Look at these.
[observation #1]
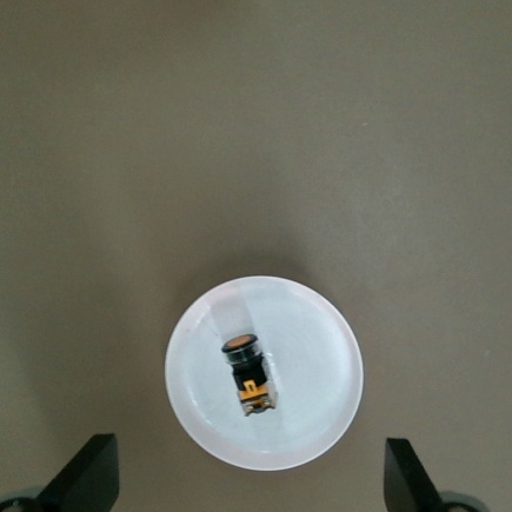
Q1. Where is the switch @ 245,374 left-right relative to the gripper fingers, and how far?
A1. left: 2.3 cm

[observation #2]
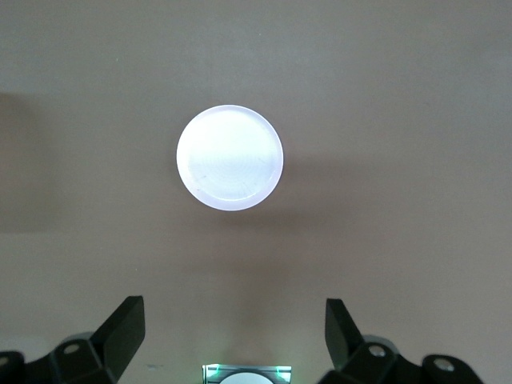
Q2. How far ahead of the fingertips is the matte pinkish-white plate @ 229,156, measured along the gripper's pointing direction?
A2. 40.1 cm

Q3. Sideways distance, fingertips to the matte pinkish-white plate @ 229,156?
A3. left: 3.5 cm

